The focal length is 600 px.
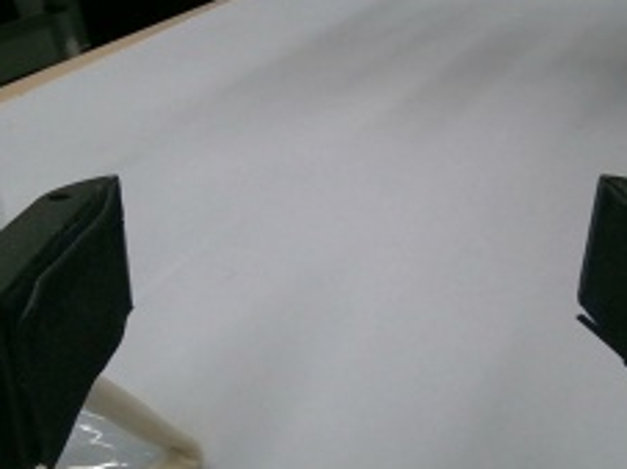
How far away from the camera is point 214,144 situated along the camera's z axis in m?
0.35

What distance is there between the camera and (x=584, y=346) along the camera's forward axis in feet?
0.68

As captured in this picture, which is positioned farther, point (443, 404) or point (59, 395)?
point (443, 404)

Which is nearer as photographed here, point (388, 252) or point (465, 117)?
point (388, 252)

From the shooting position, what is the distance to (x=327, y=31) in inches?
19.93

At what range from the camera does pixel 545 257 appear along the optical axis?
24.5cm

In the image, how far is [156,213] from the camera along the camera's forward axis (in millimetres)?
300

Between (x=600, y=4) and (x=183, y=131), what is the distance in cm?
37.4

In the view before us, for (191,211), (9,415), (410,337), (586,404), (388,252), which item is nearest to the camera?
(9,415)

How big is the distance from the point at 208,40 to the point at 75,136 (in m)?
0.18

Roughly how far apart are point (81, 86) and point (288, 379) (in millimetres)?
338

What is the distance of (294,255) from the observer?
262 millimetres

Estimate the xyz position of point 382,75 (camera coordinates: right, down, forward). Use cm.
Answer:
(4.8, -11.1, 41.3)

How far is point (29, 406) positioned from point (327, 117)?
31.6cm

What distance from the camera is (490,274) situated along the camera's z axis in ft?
0.79

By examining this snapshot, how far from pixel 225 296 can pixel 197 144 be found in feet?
0.46

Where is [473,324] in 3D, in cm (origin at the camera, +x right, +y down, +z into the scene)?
(5.8, 3.3, 21.9)

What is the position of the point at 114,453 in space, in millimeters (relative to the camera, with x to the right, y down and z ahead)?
(-62, 68, 189)

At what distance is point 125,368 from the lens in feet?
0.72

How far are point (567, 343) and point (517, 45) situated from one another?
0.977 ft

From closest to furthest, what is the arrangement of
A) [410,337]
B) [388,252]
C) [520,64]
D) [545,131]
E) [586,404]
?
[586,404], [410,337], [388,252], [545,131], [520,64]

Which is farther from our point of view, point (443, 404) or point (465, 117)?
point (465, 117)

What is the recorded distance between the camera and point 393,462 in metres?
0.18
